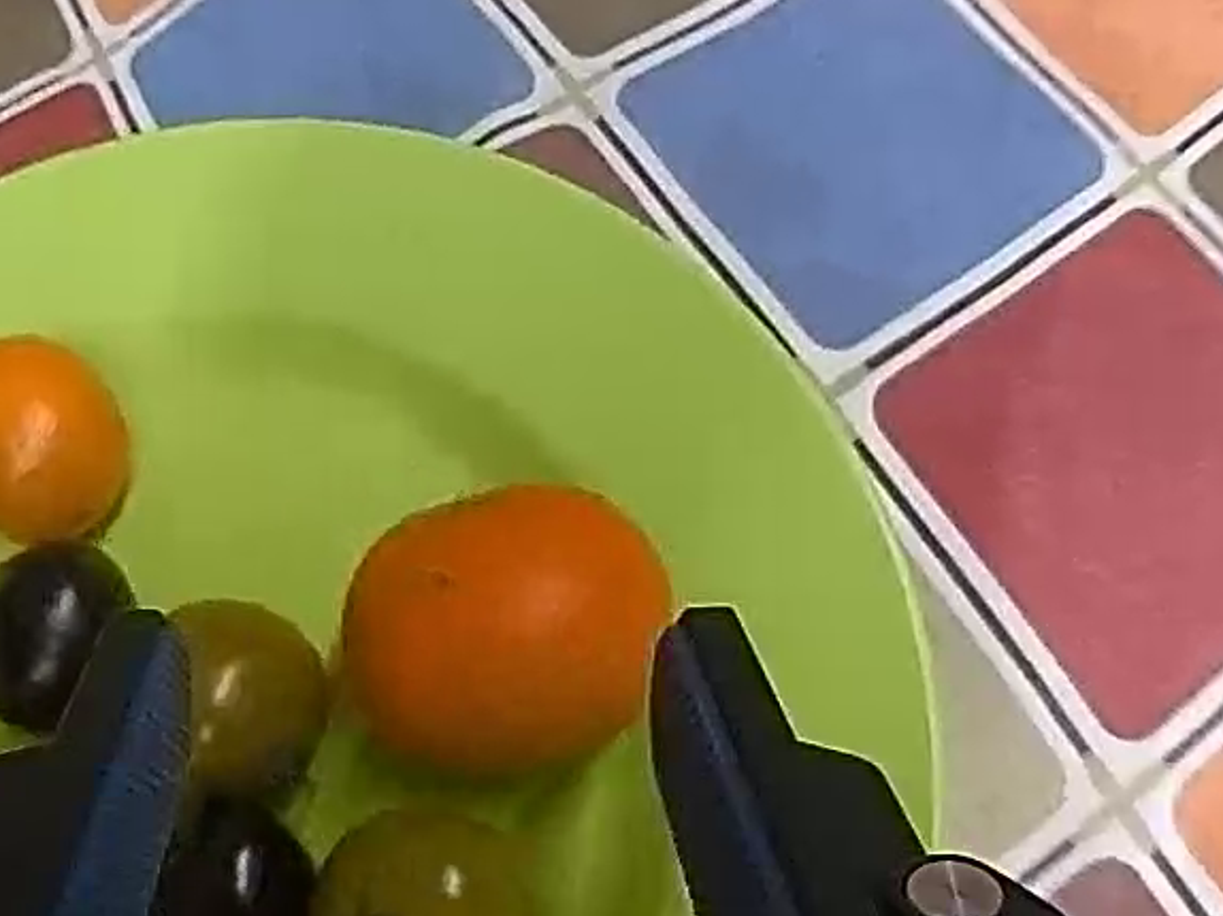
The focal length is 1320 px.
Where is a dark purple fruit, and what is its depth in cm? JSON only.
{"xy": [39, 612], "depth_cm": 17.5}
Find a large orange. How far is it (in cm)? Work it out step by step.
Position in the image: (501, 623)
Edges: (506, 488), (506, 774)
Size in pixels = 774 - 488 = 286 px
Real size ~ 3.6 cm
Depth = focal length * real size / size in pixels = 1320 * 3.6 / 286 = 16.6 cm
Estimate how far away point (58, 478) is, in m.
0.191
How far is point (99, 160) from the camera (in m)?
0.231
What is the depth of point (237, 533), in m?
0.199
